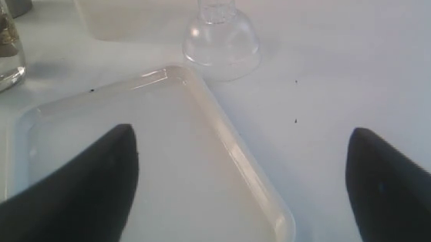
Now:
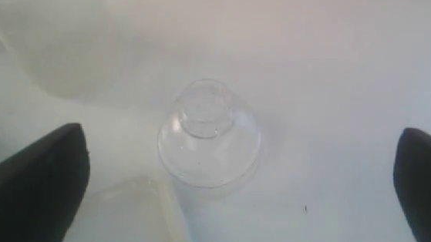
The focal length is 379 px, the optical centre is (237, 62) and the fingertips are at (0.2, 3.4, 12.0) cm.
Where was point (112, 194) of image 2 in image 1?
[149, 73]
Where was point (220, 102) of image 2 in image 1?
out of view
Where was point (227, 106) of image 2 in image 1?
out of view
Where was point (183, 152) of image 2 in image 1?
[202, 49]
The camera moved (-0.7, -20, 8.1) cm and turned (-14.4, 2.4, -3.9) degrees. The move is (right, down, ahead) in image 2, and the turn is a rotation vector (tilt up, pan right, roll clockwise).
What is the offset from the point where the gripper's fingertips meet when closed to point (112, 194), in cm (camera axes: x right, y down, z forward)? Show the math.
In image 1: (149, 73)
Lens distortion: small
Without the rotation = (149, 73) rotated by (14.4, -2.4, 3.9) degrees = (132, -31)
Disparity in y = -31 - 194 = -225 px
Pixels from centre = -31 - 62 = -93 px
Depth = (focal length * move down - pixels from centre * move ahead) / disparity = (379 * (-20) - (-93) * 8.1) / (-225) = (-7580 - (-753.3)) / (-225) = -6826.7 / (-225) = 30.3 cm
Right of the camera ~ -9.9 cm
Down from the camera ~ 10.5 cm
From the fingertips = (right, down, depth) - fingertips = (-9.9, 10.5, 30.3) - (0.2, 3.4, 12.0) = (-10.1, 7.1, 18.3) cm
Between the fingers? no
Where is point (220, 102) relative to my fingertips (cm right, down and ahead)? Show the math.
In image 1: out of view, so can't triangulate
Depth ~ 29.4 cm
Right of the camera = (x - centre x) * depth / focal length = (220 - 237) * 29.4 / 379 = -1.3 cm
Down from the camera = (y - centre y) * depth / focal length = (102 - 62) * 29.4 / 379 = 3.1 cm
From the fingertips = (right, down, depth) - fingertips = (-1.3, 3.1, 29.4) - (0.2, 3.4, 12.0) = (-1.5, -0.3, 17.4) cm
Between the fingers? no
